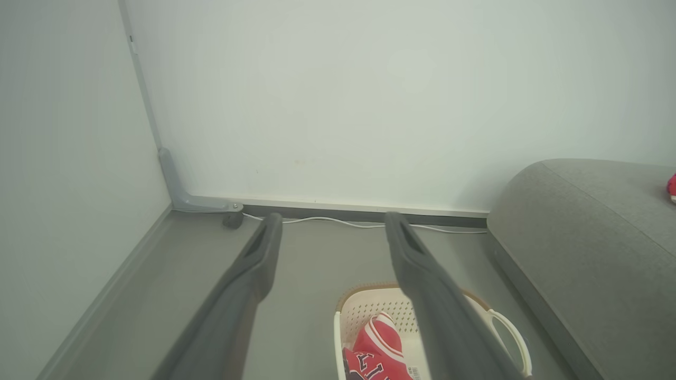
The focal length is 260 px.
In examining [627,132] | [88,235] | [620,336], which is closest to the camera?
[620,336]

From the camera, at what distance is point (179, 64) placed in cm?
61.2

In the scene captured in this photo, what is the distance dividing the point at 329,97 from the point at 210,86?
0.303 m

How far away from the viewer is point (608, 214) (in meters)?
0.456

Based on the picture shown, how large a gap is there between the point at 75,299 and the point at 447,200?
99.3 centimetres

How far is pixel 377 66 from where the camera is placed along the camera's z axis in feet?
2.088

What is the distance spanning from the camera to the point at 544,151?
2.574 feet

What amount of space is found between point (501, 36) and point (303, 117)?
52.6cm

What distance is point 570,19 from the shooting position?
579 millimetres

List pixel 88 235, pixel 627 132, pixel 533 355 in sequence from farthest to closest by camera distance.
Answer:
pixel 627 132, pixel 533 355, pixel 88 235

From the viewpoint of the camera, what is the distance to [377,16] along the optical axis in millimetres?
577

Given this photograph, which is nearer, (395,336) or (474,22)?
(395,336)

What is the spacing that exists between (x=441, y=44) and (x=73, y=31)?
74.0cm

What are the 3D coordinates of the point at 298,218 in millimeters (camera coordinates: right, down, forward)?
(-142, 60, 887)

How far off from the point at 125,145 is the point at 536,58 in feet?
3.341

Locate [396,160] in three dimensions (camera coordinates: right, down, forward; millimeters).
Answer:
(175, -123, 790)

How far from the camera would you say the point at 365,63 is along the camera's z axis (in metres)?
0.631

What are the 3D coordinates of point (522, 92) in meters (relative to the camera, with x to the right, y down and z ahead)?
(0.493, -0.292, 0.679)

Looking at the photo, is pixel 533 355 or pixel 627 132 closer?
pixel 533 355

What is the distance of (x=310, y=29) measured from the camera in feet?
1.924

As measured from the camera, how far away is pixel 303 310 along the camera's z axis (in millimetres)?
611

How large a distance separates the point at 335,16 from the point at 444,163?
50.6 cm

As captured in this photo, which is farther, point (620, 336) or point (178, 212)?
point (178, 212)
